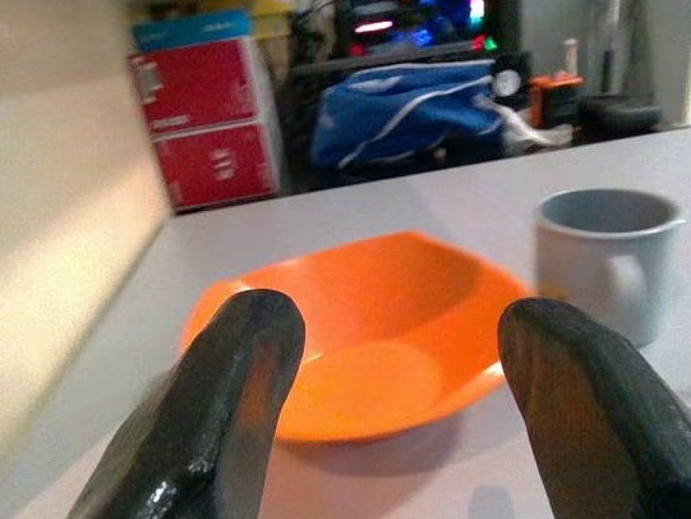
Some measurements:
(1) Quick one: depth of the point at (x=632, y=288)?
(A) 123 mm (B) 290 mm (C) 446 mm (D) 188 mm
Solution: (B) 290 mm
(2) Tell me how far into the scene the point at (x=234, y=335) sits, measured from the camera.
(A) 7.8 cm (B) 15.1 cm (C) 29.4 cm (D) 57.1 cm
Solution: (A) 7.8 cm
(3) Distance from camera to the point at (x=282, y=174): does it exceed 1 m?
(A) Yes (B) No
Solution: (B) No
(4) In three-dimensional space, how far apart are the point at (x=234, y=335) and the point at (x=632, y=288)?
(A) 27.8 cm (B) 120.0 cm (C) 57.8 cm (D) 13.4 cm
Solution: (A) 27.8 cm
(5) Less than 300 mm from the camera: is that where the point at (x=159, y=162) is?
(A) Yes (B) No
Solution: (B) No
